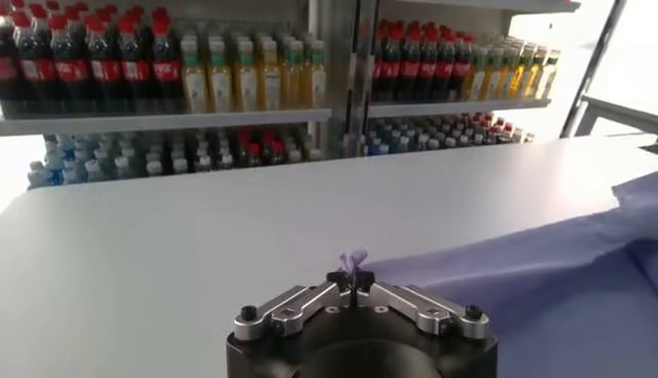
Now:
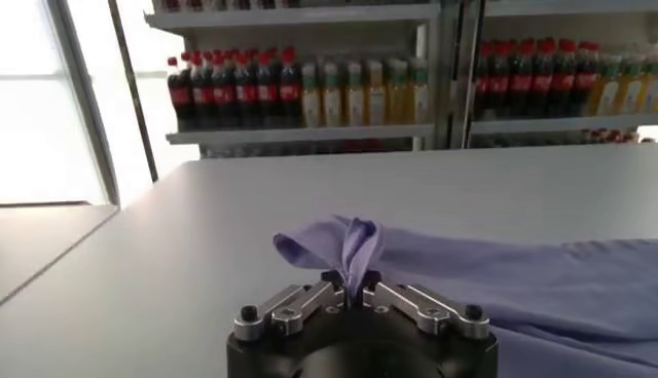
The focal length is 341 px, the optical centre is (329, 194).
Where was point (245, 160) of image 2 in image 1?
[125, 182]
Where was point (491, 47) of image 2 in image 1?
[383, 30]
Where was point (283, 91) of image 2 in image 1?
[158, 70]
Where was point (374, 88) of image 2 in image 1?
[269, 69]
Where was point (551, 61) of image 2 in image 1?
[435, 49]
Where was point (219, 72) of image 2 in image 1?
[61, 39]
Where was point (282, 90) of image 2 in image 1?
[157, 69]
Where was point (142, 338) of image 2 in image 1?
out of view
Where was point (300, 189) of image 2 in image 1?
[209, 232]
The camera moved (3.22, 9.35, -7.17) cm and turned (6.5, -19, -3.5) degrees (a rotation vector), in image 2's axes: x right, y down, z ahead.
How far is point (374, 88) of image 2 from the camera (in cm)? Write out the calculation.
Match in image 1: (269, 69)
Lens distortion: small
Corrected for the turn = (269, 69) rotated by (-6.5, 19, 3.5) degrees = (390, 112)
Shift in y = 112 - 88 = 24 px
Pixels from centre = 112 - 194 = -82 px
Depth = (focal length * move down - pixels from centre * move ahead) / shift = (341 * 9.35 - (-82) * (-7.17)) / 24 = (3188.35 - 587.94) / 24 = 2600.41 / 24 = 108.4 cm
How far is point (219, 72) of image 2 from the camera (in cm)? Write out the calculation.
Match in image 1: (61, 39)
Lens distortion: small
Corrected for the turn = (61, 39) rotated by (-6.5, 19, 3.5) degrees = (223, 95)
Shift in y = 95 - 72 = 23 px
Pixels from centre = 95 - 194 = -99 px
Depth = (focal length * move down - pixels from centre * move ahead) / shift = (341 * 9.35 - (-99) * (-7.17)) / 23 = (3188.35 - 709.83) / 23 = 2478.52 / 23 = 107.8 cm
